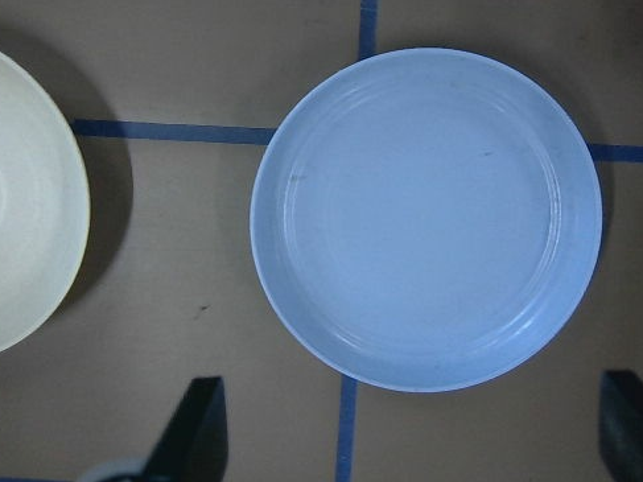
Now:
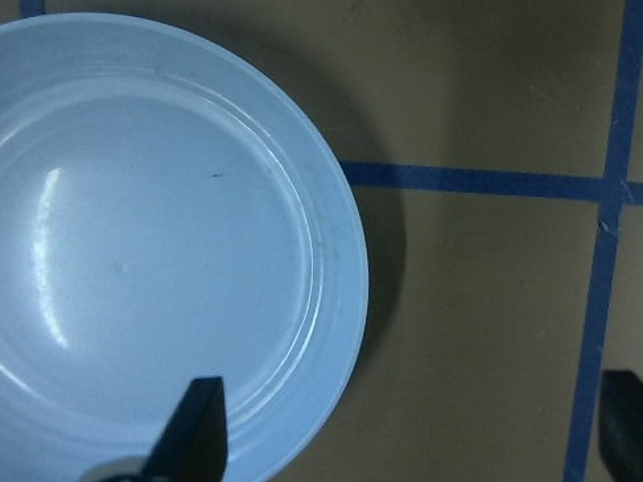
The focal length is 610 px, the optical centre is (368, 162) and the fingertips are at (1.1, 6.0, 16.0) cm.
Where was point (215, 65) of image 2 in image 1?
[500, 79]
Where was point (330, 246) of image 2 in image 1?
[565, 201]
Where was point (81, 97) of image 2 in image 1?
[398, 102]
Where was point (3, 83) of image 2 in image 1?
[352, 94]
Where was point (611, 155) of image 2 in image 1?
out of view
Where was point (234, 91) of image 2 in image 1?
[507, 96]
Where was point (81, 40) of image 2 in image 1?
[409, 65]
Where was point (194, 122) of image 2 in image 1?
[473, 117]
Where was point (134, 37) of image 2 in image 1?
[444, 62]
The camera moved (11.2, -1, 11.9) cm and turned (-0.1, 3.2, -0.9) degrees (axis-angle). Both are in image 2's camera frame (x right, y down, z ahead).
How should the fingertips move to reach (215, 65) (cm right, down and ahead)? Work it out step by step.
Match in image 1: (500, 79)
Lens distortion: small
With the camera's turn undone = (500, 79) rotated by (0.1, -3.2, 0.9) degrees = (466, 81)
Parallax in x = 466 - 215 = 251 px
Pixels from centre = 466 - 368 = 98 px
Depth = (focal length × move right - pixels from centre × move ahead) / parallax = (610 × 11.2 - 98 × 11.9) / 251 = (6832 - 1166.2) / 251 = 5665.8 / 251 = 22.6 cm
Right of the camera = (x - centre x) × depth / focal length = (215 - 368) × 22.6 / 610 = -5.7 cm
Down from the camera = (y - centre y) × depth / focal length = (65 - 162) × 22.6 / 610 = -3.6 cm
From the fingertips = (right, down, depth) - fingertips = (-5.7, -3.6, 22.6) - (1.1, 6.0, 16.0) = (-6.8, -9.6, 6.6) cm
Between the fingers? no
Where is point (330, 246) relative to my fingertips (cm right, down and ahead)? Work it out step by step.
Match in image 1: (565, 201)
Lens distortion: small
With the camera's turn undone = (565, 201) rotated by (0.1, -3.2, 0.9) degrees = (527, 202)
Parallax in x = 527 - 330 = 197 px
Pixels from centre = 527 - 368 = 159 px
Depth = (focal length × move right - pixels from centre × move ahead) / parallax = (610 × 11.2 - 159 × 11.9) / 197 = (6832 - 1892.1) / 197 = 4939.9 / 197 = 25.1 cm
Right of the camera = (x - centre x) × depth / focal length = (330 - 368) × 25.1 / 610 = -1.6 cm
Down from the camera = (y - centre y) × depth / focal length = (246 - 162) × 25.1 / 610 = 3.5 cm
From the fingertips = (right, down, depth) - fingertips = (-1.6, 3.5, 25.1) - (1.1, 6.0, 16.0) = (-2.7, -2.5, 9.1) cm
Between the fingers? no
